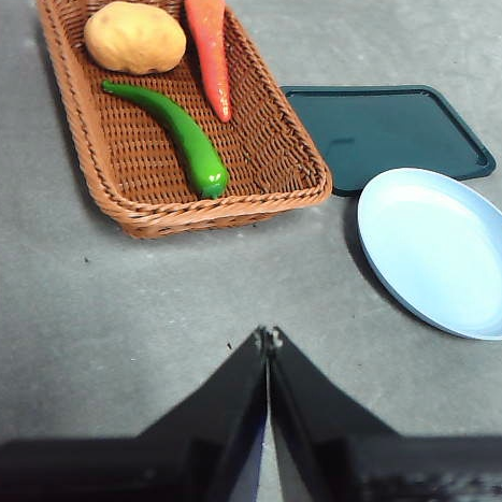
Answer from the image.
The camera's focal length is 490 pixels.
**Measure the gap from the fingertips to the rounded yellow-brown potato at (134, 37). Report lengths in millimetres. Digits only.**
397

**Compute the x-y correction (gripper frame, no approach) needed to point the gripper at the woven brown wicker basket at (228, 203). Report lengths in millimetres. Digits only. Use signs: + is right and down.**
[-29, 25]

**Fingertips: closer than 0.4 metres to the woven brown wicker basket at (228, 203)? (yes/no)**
Yes

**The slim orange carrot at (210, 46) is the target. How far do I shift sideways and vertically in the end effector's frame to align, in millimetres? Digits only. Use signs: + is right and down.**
[-57, -86]

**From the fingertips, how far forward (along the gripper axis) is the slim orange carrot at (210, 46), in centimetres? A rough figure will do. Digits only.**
40

